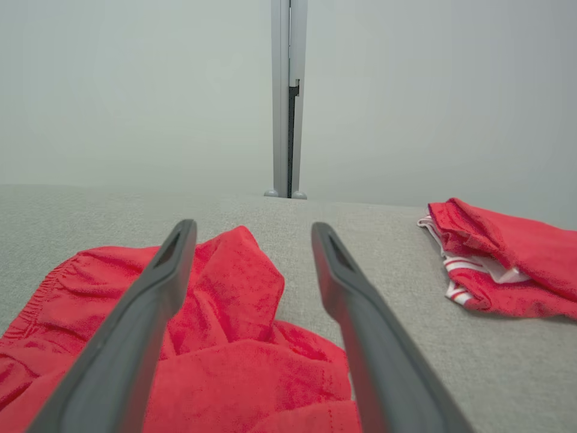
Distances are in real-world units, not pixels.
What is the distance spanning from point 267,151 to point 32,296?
546mm

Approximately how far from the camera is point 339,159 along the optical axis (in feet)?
2.231

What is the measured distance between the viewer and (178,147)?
28.22 inches

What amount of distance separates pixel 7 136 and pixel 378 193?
107.5 cm

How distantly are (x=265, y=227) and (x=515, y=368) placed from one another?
9.75 inches

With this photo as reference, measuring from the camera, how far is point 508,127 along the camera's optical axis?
1.972 feet

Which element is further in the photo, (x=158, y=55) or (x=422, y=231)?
(x=158, y=55)

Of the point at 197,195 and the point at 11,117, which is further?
the point at 11,117

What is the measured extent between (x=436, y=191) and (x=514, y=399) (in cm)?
55.4

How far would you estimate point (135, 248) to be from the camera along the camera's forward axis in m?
0.275

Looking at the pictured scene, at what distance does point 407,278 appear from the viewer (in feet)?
0.919

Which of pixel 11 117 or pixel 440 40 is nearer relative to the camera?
pixel 440 40

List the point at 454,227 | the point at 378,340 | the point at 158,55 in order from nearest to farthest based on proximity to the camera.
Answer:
the point at 378,340 < the point at 454,227 < the point at 158,55

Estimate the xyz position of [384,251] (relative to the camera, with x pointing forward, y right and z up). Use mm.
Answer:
(317, 100, -36)

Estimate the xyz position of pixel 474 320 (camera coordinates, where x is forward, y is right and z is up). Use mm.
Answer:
(241, 145, -82)

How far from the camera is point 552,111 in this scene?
0.574 m

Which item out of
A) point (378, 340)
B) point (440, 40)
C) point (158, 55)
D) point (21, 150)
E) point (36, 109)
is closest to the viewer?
point (378, 340)

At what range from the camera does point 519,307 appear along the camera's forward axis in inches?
9.54

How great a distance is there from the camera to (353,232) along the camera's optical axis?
13.83 inches

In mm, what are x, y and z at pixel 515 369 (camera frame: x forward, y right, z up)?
(207, 153, -103)

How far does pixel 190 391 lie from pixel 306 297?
12.2cm

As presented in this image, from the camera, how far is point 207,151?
0.712 m

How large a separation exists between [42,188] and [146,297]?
1.884 ft
